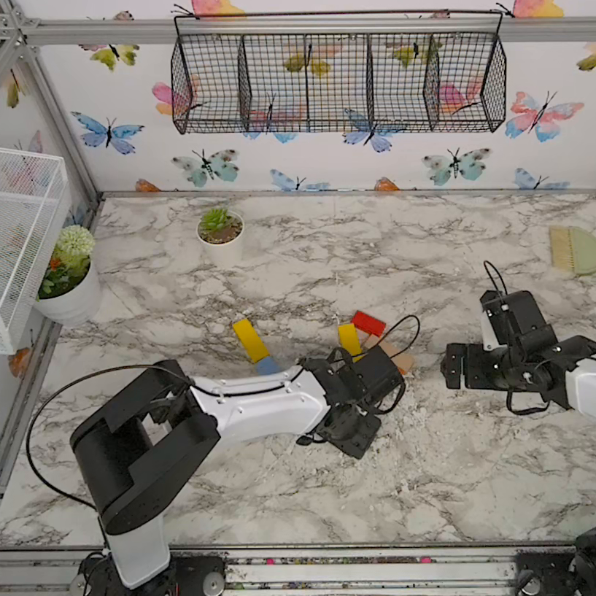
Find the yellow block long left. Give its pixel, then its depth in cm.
(257, 351), 98.3 cm
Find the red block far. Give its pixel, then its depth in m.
(366, 322), 1.032 m
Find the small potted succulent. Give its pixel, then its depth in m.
(220, 230), 1.058 m
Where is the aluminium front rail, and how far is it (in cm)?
(470, 580), 76.4 cm
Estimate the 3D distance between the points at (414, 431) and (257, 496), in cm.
26.7
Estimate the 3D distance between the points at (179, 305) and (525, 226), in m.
0.738
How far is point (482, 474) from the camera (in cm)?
85.3
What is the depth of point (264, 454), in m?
0.871
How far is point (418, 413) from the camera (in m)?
0.915
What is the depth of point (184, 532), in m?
0.801
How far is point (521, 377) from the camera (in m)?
0.669
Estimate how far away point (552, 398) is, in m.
0.643
